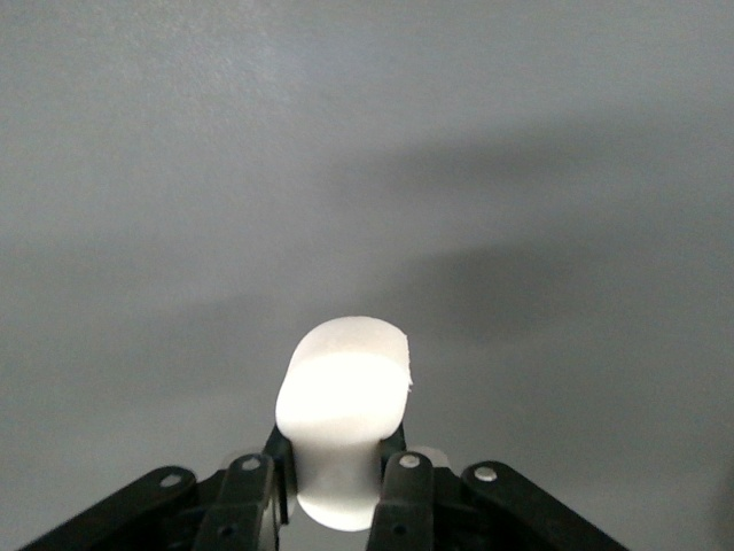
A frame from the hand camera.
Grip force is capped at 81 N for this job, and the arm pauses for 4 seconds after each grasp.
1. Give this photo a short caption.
Robot gripper holding a rounded white object
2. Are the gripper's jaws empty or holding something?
Holding something
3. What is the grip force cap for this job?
81 N
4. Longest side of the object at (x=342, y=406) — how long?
6.7 cm
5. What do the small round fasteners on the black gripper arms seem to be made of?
Metal
